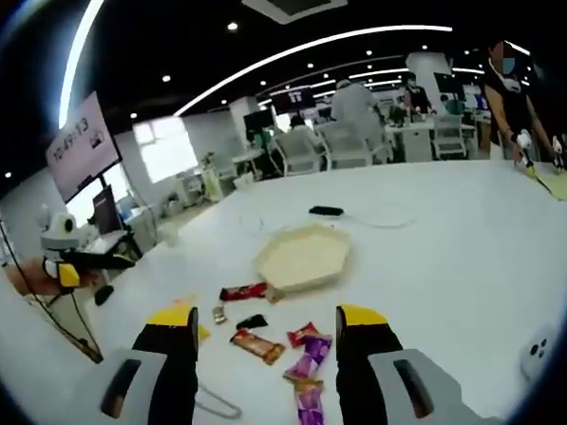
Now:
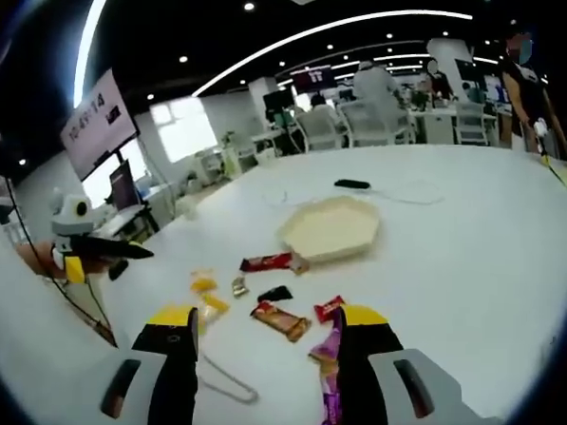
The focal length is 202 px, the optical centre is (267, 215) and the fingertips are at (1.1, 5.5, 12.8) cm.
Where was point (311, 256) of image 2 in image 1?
[283, 286]
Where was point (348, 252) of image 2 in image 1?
[318, 281]
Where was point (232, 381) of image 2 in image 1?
[217, 399]
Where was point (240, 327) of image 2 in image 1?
[221, 352]
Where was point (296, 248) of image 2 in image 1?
[269, 279]
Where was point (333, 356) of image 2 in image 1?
[306, 376]
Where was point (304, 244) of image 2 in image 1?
[277, 275]
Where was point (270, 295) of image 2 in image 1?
[247, 323]
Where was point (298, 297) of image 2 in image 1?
[273, 324]
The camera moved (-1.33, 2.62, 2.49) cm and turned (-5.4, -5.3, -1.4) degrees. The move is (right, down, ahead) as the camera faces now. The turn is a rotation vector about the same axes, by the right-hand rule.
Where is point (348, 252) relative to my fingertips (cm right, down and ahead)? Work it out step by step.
Same point in image 1: (318, 281)
Lens distortion: too large to triangulate
Estimated depth ≈ 30.5 cm
Right of the camera ≈ 13.1 cm
Down from the camera ≈ 6.0 cm
From the fingertips = (right, down, depth) − fingertips = (13.1, 6.0, 30.5) − (1.1, 5.5, 12.8) = (12.0, 0.5, 17.7) cm
Would closing now pinch that exact spot? no
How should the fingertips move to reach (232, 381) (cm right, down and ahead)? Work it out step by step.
Same point in image 1: (217, 399)
Lens distortion: too large to triangulate
Estimated depth ≈ 18.3 cm
Right of the camera ≈ -4.4 cm
Down from the camera ≈ 20.5 cm
From the fingertips = (right, down, depth) − fingertips = (-4.4, 20.5, 18.3) − (1.1, 5.5, 12.8) = (-5.5, 15.0, 5.5) cm
Would closing now pinch that exact spot? no
